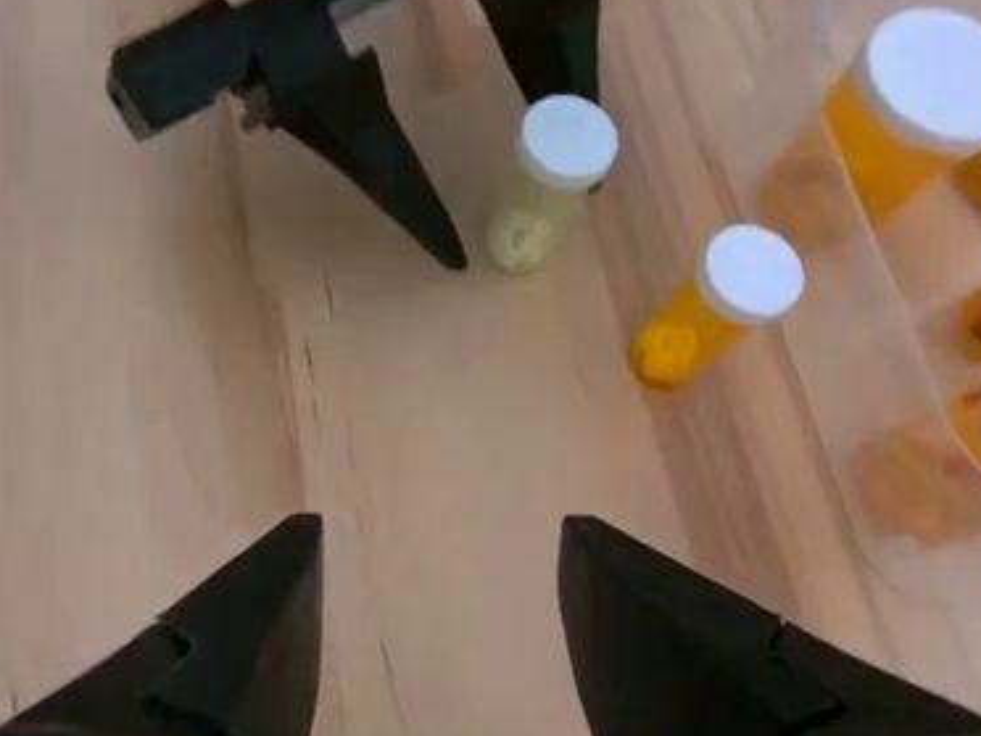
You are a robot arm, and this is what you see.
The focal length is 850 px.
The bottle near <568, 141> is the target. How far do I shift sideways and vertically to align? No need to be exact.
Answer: Right: 4 cm / up: 4 cm
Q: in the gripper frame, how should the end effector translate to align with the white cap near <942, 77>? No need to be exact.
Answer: Right: 15 cm / up: 6 cm
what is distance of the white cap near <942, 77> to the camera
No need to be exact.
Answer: About 23 cm
